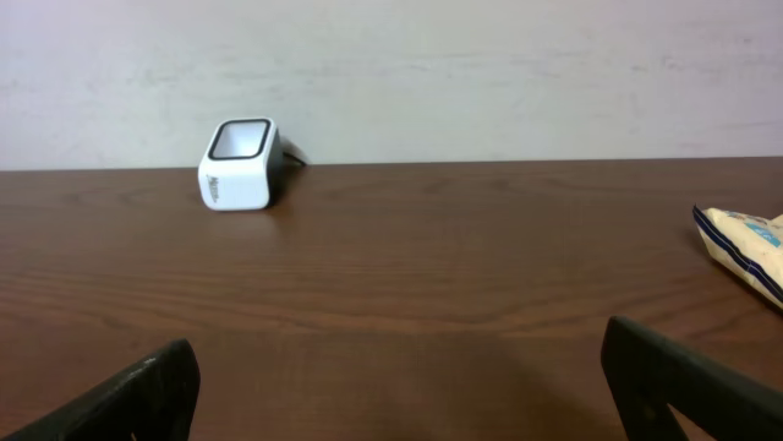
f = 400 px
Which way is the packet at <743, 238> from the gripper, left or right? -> Right!
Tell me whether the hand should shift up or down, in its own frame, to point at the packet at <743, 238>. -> It's down in the gripper's frame.
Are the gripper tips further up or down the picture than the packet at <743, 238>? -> In the picture, the gripper tips appear further down.
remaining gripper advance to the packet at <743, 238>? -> 8.7 inches ahead.
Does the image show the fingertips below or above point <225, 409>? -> In the image, the fingertips are above point <225, 409>.
